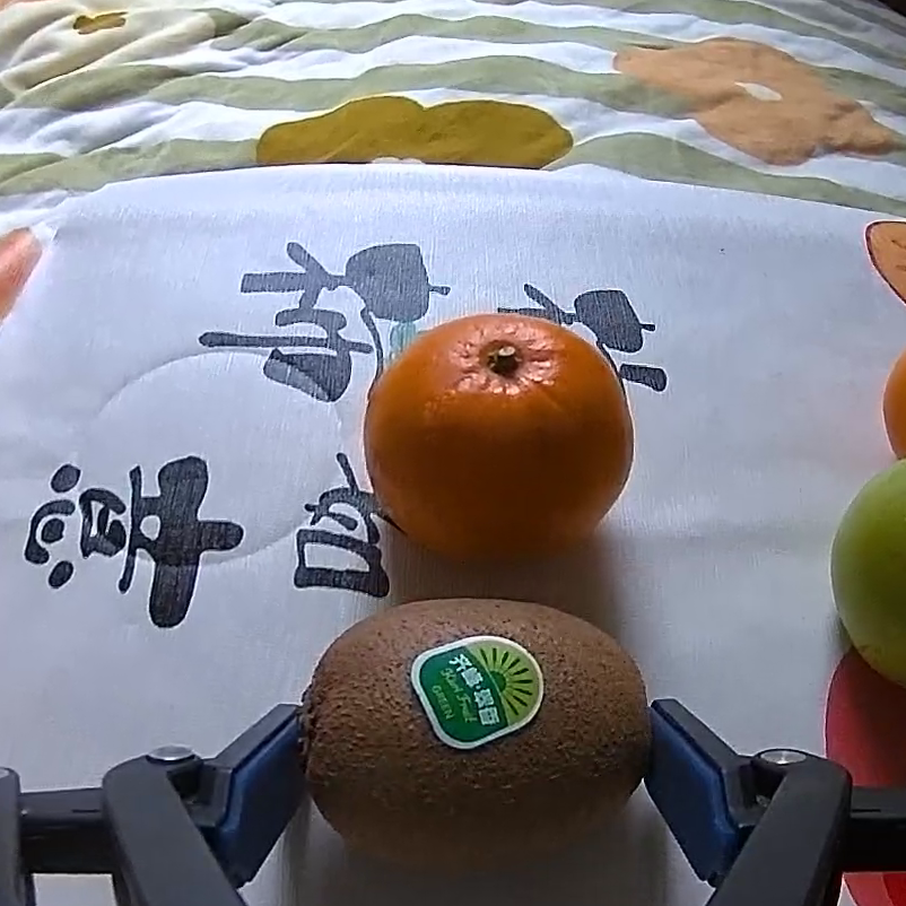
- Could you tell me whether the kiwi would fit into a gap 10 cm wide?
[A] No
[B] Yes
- B
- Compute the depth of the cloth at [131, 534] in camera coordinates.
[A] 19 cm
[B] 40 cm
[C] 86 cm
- A
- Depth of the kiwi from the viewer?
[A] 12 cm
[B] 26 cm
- A
